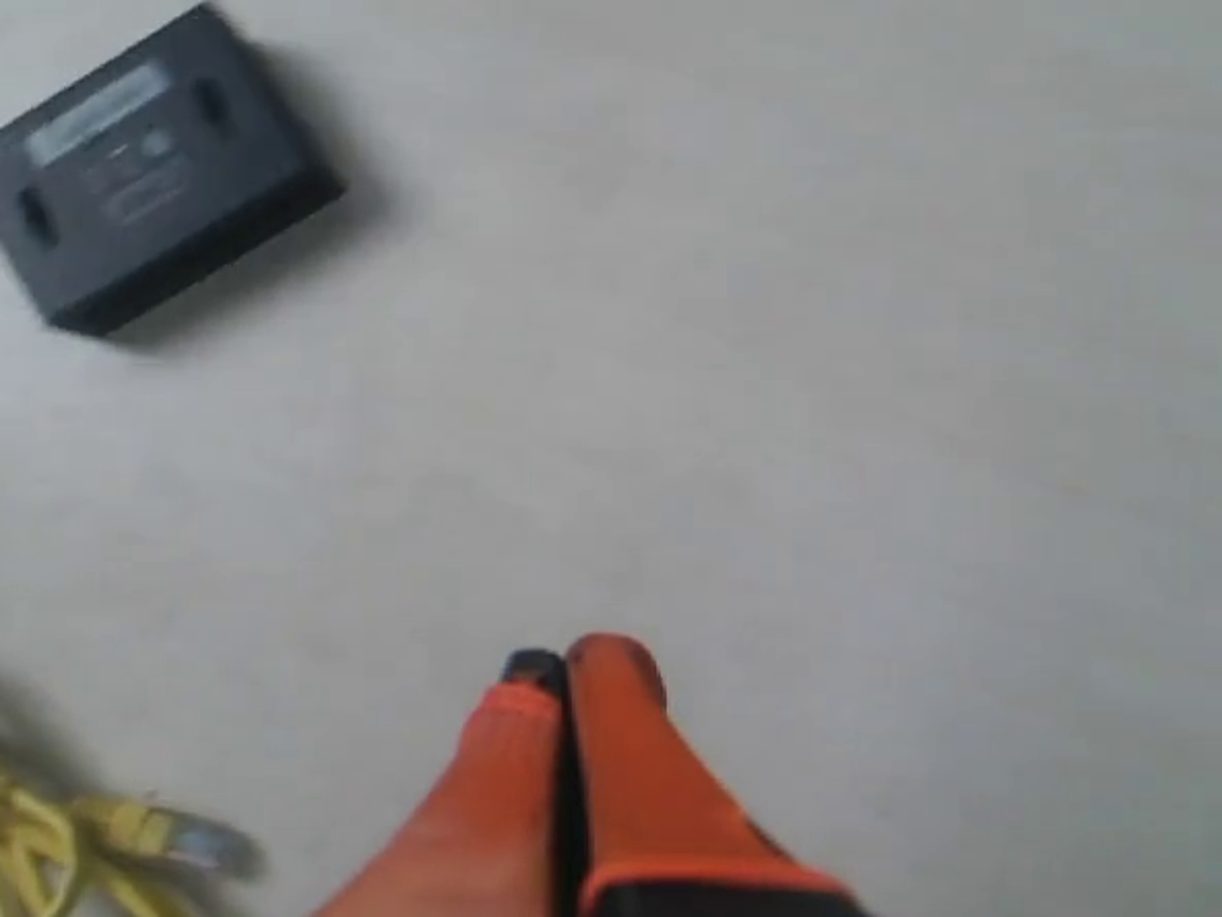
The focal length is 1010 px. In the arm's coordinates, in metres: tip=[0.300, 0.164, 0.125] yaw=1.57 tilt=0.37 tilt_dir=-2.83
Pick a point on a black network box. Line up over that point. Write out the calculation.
Black network box: pixel (145, 168)
Going straight down, the gripper lands at: (619, 583)
Gap right in the image ≈ -0.120 m
Gap up in the image ≈ 0.102 m
Image right, in the arm's axes = (cos(yaw), sin(yaw)) = (cos(1.57), sin(1.57)) = (0.001, 1.000)
Image up, in the arm's axes = (-sin(yaw), cos(yaw)) = (-1.000, 0.001)
Move = gap right × image right + gap up × image up = -0.120 × (0.001, 1.000) + 0.102 × (-1.000, 0.001) = (-0.102, -0.120) m
Goal = tip + move = (0.300, 0.164) + (-0.102, -0.120) = (0.198, 0.044) m
Length of the move = √((-0.102)² + (-0.120)²) = 0.157 m
Lined up to begin with (within 0.02 m)? 0.157 ≥ 0.02, so no
